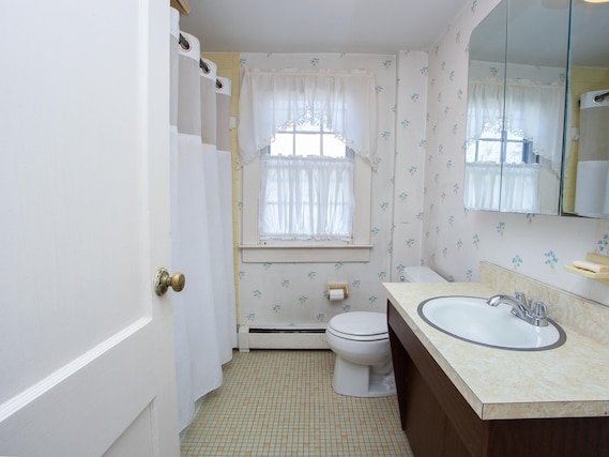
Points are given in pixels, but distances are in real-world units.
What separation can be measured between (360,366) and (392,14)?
207cm

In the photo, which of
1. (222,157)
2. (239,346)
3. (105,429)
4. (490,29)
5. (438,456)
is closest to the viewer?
(105,429)

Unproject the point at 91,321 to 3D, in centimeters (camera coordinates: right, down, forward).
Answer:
(-38, 17, 58)

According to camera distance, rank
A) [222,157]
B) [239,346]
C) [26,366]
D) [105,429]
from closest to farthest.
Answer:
1. [26,366]
2. [105,429]
3. [222,157]
4. [239,346]

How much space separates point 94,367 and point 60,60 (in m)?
0.51

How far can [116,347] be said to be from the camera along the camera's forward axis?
24.8 inches

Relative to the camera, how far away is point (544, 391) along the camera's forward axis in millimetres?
658

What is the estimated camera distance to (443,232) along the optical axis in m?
1.96

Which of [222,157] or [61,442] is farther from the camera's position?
[222,157]

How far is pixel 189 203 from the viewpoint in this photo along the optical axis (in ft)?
5.32

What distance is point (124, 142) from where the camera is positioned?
0.66 metres

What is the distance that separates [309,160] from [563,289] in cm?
170

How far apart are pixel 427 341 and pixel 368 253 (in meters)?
1.48

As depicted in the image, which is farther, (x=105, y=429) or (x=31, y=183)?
(x=105, y=429)

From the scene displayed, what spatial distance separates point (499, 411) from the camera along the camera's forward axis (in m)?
0.63

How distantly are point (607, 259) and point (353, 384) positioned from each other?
1.44 meters

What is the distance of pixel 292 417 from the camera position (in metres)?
1.70

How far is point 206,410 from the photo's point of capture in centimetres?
179

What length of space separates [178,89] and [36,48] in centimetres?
111

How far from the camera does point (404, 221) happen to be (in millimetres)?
2320

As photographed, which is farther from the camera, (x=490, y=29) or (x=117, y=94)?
(x=490, y=29)

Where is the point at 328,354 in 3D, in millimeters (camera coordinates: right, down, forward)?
(184, 962, 2375)

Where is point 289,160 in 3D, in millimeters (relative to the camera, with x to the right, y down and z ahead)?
(-107, -509, 2329)
